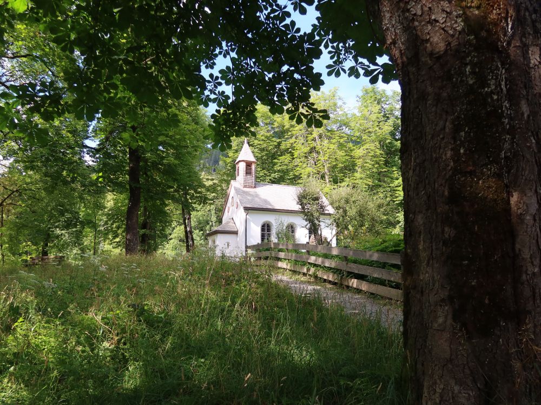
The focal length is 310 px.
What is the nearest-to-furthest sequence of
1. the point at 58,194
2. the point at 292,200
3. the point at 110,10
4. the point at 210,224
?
1. the point at 110,10
2. the point at 58,194
3. the point at 292,200
4. the point at 210,224

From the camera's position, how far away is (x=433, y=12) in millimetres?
1710

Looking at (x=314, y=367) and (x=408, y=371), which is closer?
(x=408, y=371)

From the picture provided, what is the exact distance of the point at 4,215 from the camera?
18672mm

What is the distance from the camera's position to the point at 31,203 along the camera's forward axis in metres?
14.9

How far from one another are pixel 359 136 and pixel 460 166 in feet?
111

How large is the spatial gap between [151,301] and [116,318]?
649 mm

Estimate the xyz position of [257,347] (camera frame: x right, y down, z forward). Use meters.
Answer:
(-0.12, 1.31, 2.81)

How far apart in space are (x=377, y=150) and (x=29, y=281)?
101 ft

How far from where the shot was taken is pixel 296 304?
429cm

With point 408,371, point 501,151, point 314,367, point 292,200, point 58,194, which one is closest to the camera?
point 501,151

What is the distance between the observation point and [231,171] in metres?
35.5

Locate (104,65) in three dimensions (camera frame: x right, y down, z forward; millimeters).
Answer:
(-2054, -1699, 3857)

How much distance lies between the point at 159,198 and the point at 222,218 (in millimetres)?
19616

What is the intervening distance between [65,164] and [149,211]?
615 centimetres

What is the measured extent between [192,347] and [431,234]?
94.3 inches

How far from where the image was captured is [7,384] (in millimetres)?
2342

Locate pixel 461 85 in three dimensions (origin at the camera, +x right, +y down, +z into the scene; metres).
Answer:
(1.01, -0.62, 1.65)

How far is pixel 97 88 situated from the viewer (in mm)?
4000

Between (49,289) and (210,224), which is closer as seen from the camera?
(49,289)

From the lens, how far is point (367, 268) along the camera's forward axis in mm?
6980

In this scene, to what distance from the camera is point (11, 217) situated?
15641mm

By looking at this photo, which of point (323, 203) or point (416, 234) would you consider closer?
point (416, 234)
